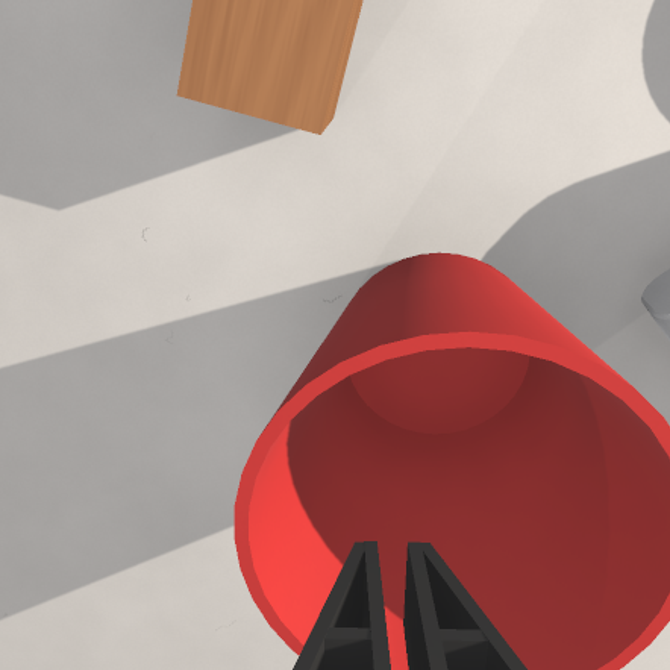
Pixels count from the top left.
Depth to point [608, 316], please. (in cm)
24.0 centimeters.
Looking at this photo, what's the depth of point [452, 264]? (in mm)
214 millimeters.
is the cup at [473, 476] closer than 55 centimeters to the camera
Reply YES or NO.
YES.
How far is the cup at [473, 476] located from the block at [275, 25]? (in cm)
13.9 centimeters.
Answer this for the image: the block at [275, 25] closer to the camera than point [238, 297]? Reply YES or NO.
YES.
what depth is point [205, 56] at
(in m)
0.183 meters.
